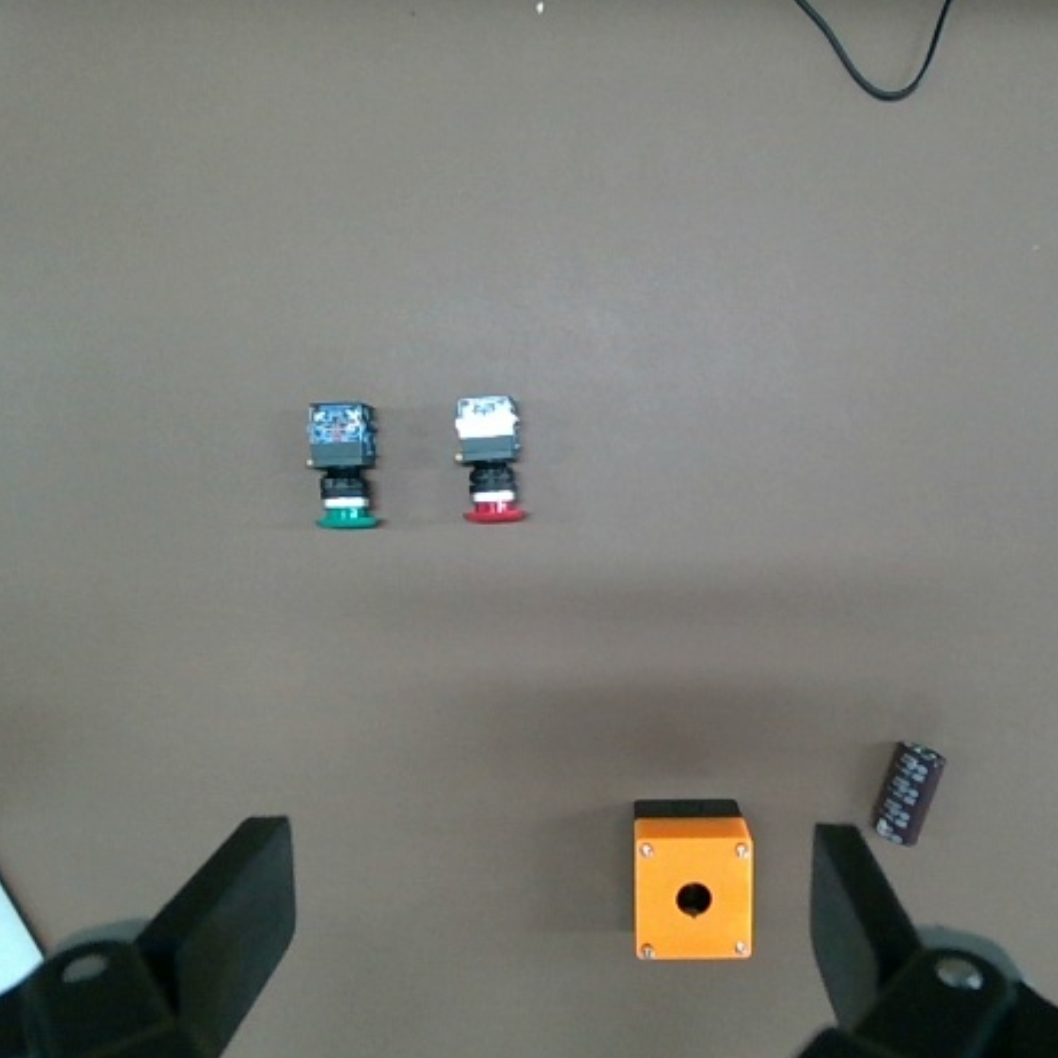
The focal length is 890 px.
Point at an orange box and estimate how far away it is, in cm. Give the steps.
Position in the image: (692, 841)
Endpoints: (693, 800), (693, 958)
Size in pixels = 958 - 800 = 158 px
Real size: about 9.7 cm
Depth = focal length * real size / size in pixels = 890 * 9.7 / 158 = 54.6 cm
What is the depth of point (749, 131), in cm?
56.7
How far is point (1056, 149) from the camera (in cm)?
57.0
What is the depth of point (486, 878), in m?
0.610
